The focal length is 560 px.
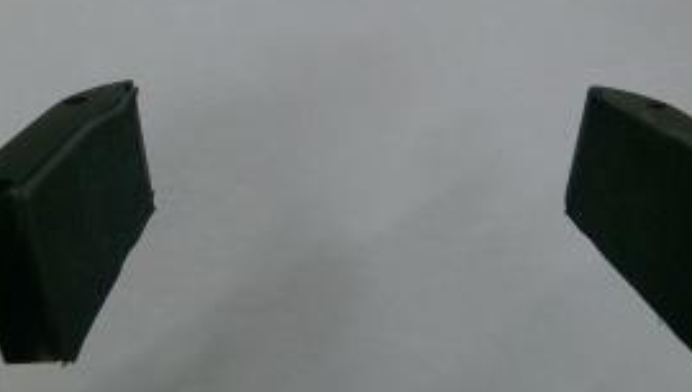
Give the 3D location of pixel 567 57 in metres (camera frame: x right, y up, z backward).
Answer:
(0.072, 0.046, -0.182)

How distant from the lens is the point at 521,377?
0.134 metres

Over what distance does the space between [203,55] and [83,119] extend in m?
0.098

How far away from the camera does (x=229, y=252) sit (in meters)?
0.145

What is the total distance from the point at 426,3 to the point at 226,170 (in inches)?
3.64

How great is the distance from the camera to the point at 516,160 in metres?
0.162

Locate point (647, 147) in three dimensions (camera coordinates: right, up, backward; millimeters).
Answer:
(47, 8, -87)

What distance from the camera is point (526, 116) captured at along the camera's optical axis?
170 mm

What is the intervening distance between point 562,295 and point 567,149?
0.046 metres

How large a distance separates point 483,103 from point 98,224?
0.123 meters

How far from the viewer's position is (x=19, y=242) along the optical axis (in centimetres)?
6.8

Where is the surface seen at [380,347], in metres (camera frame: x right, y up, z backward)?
(0.008, -0.036, -0.136)

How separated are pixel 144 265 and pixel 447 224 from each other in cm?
8.0

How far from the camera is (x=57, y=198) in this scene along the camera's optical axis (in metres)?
0.074

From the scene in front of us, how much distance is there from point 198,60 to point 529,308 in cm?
12.2

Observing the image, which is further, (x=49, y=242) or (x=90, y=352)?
(x=90, y=352)

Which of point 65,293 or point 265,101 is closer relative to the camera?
point 65,293

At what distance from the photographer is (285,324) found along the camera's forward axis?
13.7 cm

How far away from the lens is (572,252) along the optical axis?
15.0 centimetres

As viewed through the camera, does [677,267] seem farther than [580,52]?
No

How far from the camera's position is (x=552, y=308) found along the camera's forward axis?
0.467 ft

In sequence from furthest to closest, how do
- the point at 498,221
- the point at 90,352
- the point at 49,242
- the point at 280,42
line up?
the point at 280,42 → the point at 498,221 → the point at 90,352 → the point at 49,242

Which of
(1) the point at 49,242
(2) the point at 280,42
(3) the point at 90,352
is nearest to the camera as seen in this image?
(1) the point at 49,242
